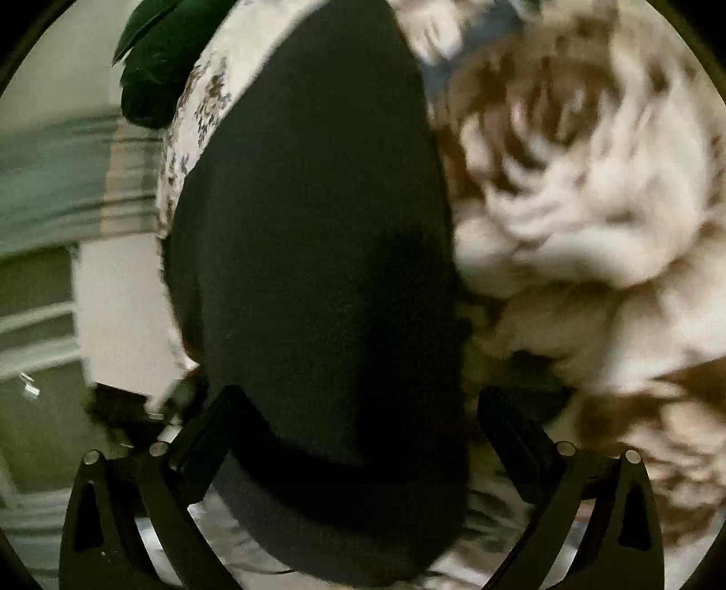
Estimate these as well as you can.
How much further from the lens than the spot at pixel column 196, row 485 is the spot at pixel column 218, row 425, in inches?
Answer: 1.0 inches
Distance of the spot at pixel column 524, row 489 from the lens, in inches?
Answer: 2.5 inches
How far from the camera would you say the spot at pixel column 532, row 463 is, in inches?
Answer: 2.5 inches
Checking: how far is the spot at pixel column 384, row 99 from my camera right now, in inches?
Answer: 3.8 inches
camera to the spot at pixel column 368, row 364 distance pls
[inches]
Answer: 3.7 inches
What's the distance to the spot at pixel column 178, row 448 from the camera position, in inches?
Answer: 2.7 inches
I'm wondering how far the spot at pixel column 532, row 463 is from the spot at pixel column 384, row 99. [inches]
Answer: 5.7 inches
